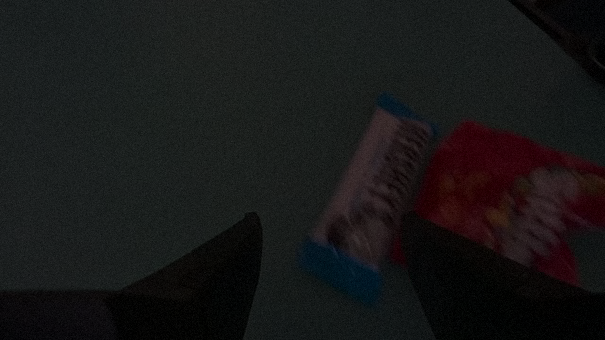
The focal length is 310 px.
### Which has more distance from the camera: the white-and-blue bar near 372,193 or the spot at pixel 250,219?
the white-and-blue bar near 372,193

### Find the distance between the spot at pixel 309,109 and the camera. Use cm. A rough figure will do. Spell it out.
fifteen centimetres

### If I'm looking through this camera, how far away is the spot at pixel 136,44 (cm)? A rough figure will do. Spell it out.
eighteen centimetres

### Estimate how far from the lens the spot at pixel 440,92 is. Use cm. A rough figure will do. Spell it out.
fifteen centimetres

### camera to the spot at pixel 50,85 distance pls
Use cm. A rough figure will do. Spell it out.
sixteen centimetres

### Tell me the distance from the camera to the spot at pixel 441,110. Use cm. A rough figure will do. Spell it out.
fifteen centimetres

